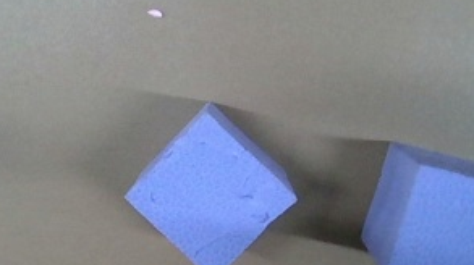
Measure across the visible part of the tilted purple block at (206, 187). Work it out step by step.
Real size ≈ 6.2 cm
Opposite edges: (165, 148), (257, 236)
Apparent size = √((257 - 165)² + (236 - 148)²) = 127 px
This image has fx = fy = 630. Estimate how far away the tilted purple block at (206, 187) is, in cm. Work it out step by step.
Depth = focal length × real size / apparent size = 630 × 6.2 / 127 = 30.8 cm
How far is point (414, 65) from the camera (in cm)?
34.5
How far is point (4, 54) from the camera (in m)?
0.365
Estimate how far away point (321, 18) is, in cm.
34.6
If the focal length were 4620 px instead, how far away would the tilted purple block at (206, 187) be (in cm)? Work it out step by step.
Depth = focal length × real size / apparent size = 4620 × 6.2 / 127 = 225.5 cm
